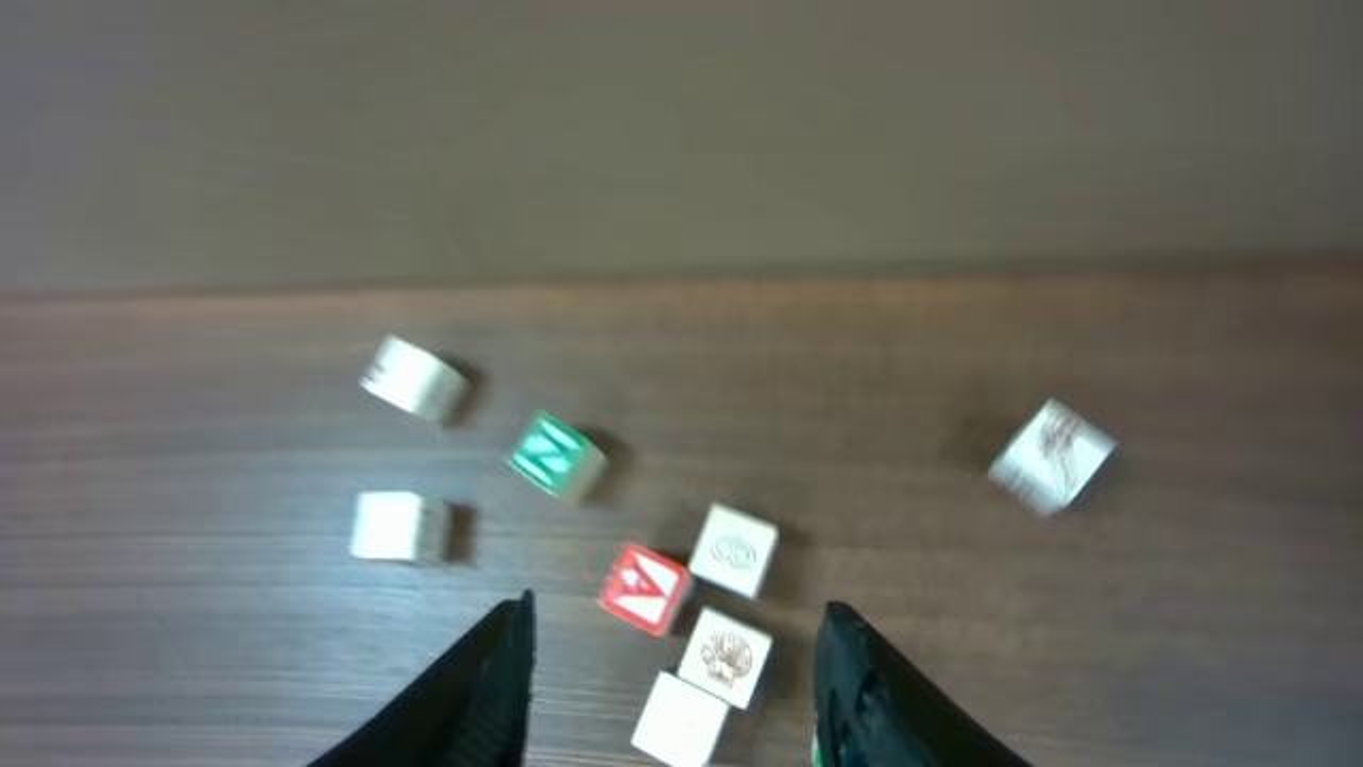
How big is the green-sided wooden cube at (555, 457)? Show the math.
Physical size ≈ 3.9 cm
Edges: (523, 437), (592, 480)
Size in the image = √((592 − 523)² + (480 − 437)²) = 81 px
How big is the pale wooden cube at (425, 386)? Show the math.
Physical size ≈ 4.7 cm
Edges: (376, 359), (456, 403)
Size in the image = √((456 − 376)² + (403 − 359)²) = 91 px
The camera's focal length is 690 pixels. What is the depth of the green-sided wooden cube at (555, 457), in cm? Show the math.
Distance = focal length × physical size / size in the image = 690 × 3.9 / 81 = 33.2 cm
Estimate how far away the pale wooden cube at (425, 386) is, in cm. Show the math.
Distance = focal length × physical size / size in the image = 690 × 4.7 / 91 = 35.6 cm
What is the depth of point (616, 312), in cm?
38.5
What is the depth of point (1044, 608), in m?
0.298
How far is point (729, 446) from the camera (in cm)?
34.7
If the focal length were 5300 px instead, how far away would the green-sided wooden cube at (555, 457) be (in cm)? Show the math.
Distance = focal length × physical size / size in the image = 5300 × 3.9 / 81 = 255.2 cm
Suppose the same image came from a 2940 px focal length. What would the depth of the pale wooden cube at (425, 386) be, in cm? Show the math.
Distance = focal length × physical size / size in the image = 2940 × 4.7 / 91 = 151.8 cm
